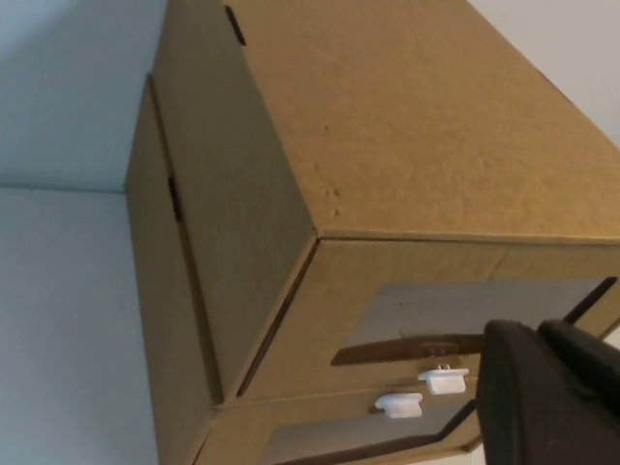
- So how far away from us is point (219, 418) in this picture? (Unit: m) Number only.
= 0.341
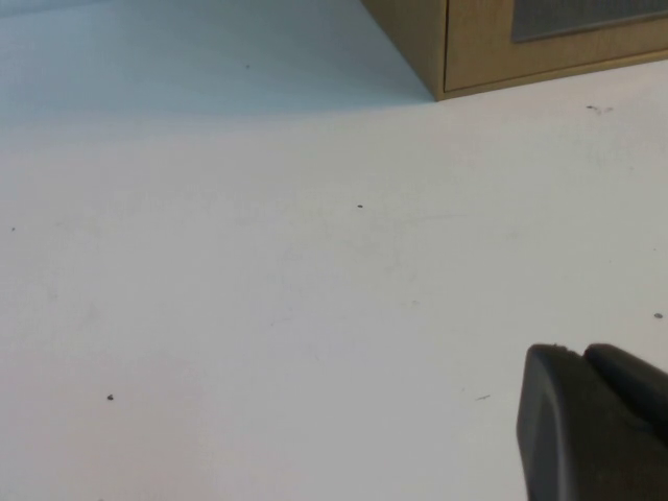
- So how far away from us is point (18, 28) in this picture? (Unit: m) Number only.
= 0.633
